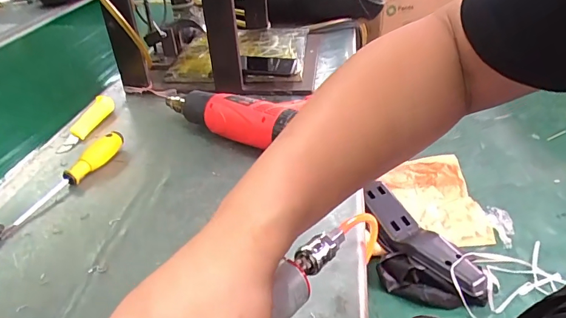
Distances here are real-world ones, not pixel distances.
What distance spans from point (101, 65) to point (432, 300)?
1180mm

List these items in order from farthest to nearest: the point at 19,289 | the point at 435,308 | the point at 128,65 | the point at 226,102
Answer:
1. the point at 435,308
2. the point at 128,65
3. the point at 226,102
4. the point at 19,289

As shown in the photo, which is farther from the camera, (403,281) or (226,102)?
(403,281)

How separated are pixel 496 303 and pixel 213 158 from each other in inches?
42.44

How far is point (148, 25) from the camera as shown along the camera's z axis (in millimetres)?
980

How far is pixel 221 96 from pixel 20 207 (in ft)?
1.088

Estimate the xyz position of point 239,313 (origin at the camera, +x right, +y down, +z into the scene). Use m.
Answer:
(-0.021, 0.075, 0.203)

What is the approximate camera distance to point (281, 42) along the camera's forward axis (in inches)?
40.39

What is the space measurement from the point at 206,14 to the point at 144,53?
5.88 inches

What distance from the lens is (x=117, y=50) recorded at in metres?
0.836

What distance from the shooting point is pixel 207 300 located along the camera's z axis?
0.203 m

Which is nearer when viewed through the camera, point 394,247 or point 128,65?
point 128,65

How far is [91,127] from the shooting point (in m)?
0.759

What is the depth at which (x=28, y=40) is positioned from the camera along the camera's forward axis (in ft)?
4.395

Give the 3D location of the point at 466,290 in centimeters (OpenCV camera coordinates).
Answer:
(54.7, 39.1, 124.5)

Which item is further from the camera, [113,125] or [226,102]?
[113,125]

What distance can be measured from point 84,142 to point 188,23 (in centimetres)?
38.8

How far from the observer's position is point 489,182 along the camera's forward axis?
1794 mm

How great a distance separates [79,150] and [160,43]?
0.419m

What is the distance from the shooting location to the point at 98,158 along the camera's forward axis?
0.653 meters

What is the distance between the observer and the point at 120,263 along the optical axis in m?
0.481

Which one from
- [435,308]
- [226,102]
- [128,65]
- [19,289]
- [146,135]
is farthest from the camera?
[435,308]

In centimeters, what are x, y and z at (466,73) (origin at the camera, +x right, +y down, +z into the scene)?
(13.0, -6.1, 29.7)
